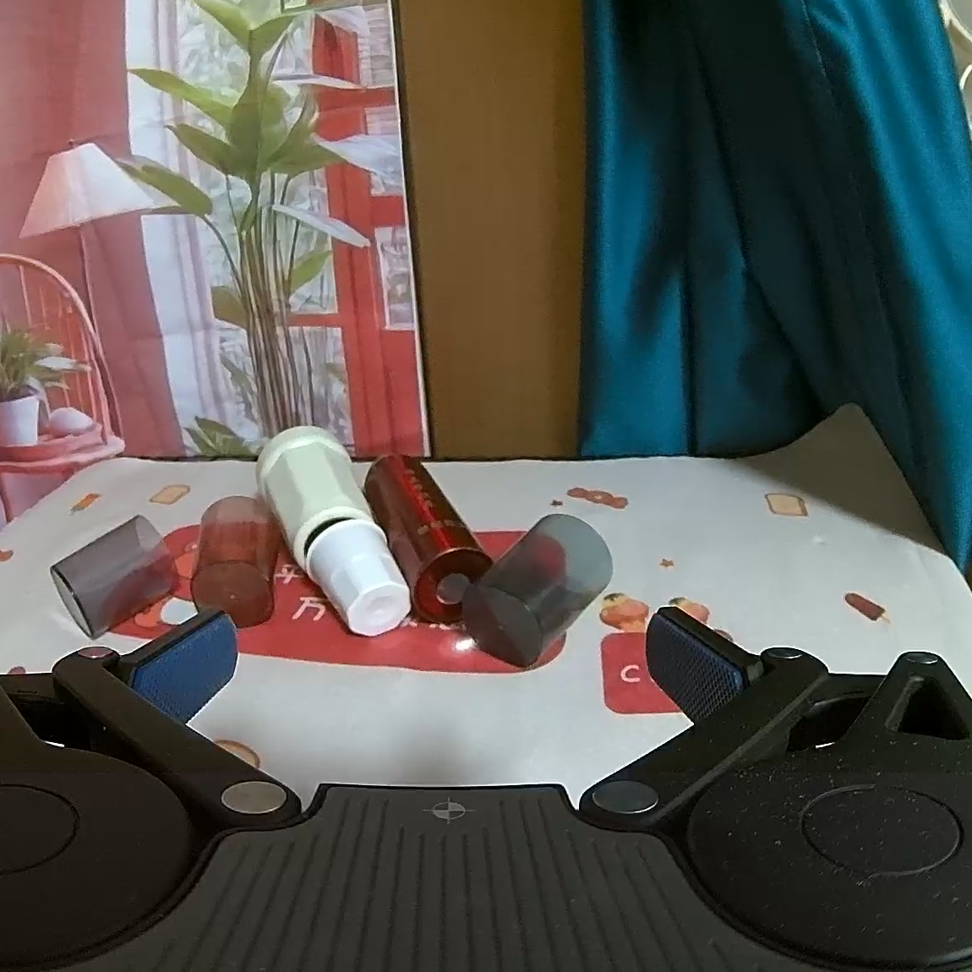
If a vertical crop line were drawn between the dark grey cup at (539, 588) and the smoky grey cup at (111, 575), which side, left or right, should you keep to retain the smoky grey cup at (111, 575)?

left

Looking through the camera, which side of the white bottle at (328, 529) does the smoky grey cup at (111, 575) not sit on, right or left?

right

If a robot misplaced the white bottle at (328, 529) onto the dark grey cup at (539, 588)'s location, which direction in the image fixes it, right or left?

left

